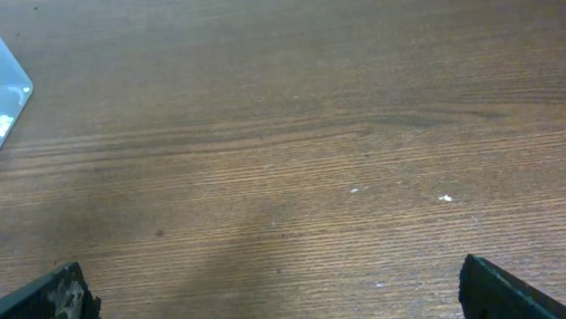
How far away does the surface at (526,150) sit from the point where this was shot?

253 millimeters.

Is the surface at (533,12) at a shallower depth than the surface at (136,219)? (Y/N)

N.

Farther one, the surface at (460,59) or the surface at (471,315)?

The surface at (460,59).

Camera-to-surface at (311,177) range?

247 millimeters.

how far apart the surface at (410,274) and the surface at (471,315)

126 millimeters.

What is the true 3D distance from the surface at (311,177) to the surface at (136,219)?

120 millimeters.

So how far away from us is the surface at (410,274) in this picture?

207 millimeters.

